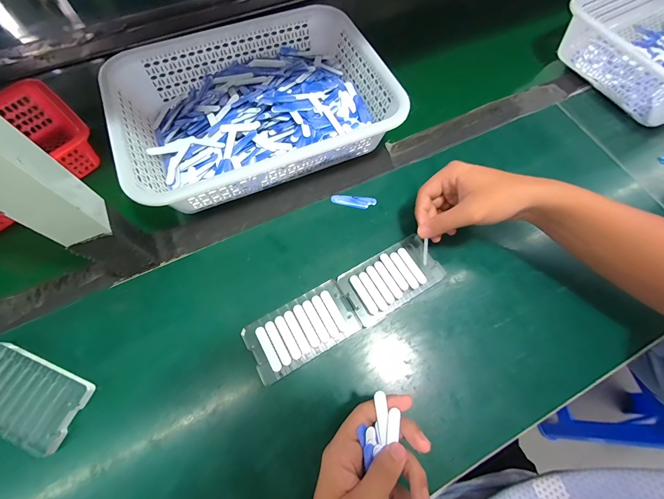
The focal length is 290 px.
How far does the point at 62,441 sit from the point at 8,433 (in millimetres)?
51

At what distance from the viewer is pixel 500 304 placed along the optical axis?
0.360 m

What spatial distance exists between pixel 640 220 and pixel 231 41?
1.818ft

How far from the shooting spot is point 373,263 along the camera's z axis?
365 millimetres

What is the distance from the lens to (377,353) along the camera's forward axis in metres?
0.334

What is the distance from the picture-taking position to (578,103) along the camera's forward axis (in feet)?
1.653

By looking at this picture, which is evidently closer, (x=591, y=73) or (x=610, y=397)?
(x=591, y=73)

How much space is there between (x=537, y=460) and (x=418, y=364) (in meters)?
1.063

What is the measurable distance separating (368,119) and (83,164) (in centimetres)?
40.5

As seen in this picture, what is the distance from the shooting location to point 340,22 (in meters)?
0.447

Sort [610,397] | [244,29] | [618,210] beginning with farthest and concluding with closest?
[610,397], [244,29], [618,210]

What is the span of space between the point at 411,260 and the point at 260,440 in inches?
10.15

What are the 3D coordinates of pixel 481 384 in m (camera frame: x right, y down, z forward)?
(0.167, 0.150, 0.328)

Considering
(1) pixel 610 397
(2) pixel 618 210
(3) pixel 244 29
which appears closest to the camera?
(2) pixel 618 210

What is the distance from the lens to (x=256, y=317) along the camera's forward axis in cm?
34.5

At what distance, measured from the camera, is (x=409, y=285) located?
35.6 cm

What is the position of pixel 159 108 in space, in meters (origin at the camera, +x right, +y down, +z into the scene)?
(-0.268, -0.218, 0.456)

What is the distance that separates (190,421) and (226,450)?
1.88 inches

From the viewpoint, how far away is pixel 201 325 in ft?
1.119

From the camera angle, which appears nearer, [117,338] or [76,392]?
[76,392]

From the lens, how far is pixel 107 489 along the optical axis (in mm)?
280

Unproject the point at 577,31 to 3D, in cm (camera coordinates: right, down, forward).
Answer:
(40.2, -35.5, 48.1)

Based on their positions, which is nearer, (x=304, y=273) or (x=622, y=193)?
(x=304, y=273)
